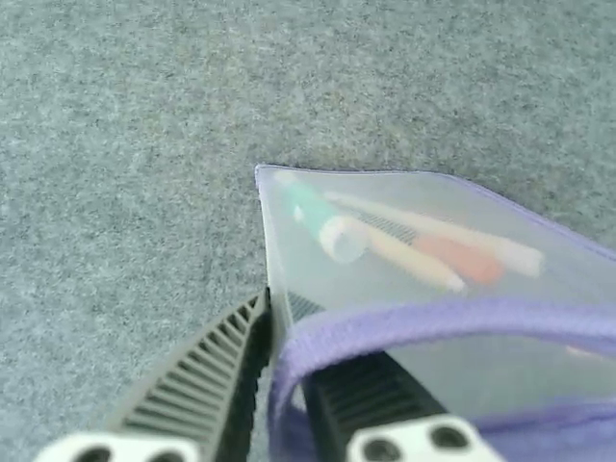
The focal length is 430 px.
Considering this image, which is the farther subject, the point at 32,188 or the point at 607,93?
the point at 607,93

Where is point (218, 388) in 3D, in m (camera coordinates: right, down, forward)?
(-0.018, 0.033, 0.091)

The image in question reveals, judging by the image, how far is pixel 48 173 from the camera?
0.934ft

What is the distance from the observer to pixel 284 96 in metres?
0.301

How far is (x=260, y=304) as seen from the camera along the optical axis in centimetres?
12.7

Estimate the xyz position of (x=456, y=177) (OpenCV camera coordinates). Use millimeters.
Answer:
(103, -36, 296)

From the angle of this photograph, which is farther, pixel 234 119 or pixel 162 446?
pixel 234 119

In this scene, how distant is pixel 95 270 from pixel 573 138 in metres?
0.333

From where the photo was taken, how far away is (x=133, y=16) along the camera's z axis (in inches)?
12.11

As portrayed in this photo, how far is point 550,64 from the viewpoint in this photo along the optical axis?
12.38 inches

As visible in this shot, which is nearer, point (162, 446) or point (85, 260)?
point (162, 446)

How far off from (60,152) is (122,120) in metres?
0.045

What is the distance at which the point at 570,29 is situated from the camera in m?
0.321

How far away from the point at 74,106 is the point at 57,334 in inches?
5.89

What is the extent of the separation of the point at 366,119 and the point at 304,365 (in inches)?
9.25

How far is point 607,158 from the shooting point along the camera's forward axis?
0.303 meters

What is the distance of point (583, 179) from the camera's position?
30.0 centimetres

